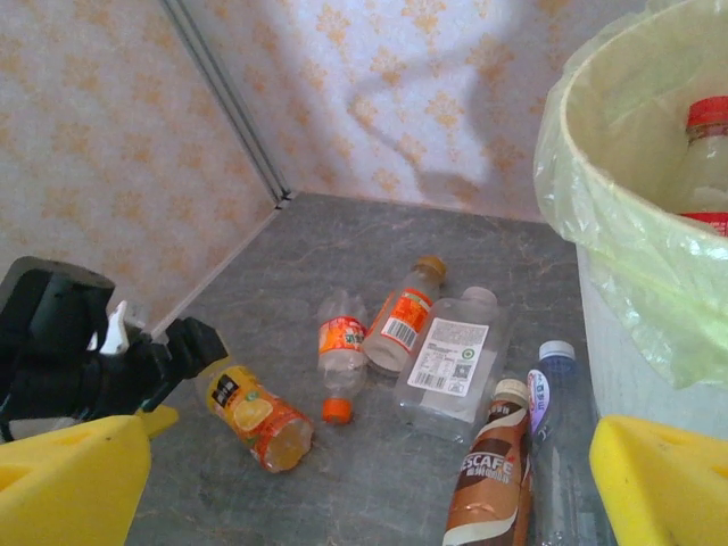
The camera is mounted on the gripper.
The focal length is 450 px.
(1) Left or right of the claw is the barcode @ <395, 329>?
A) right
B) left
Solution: A) right
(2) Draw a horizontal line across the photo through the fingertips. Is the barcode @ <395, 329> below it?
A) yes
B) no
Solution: B) no
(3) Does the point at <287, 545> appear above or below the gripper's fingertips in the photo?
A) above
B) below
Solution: B) below
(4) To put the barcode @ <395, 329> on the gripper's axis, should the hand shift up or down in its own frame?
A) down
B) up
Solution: A) down
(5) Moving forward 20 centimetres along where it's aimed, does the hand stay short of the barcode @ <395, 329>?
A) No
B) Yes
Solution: B) Yes
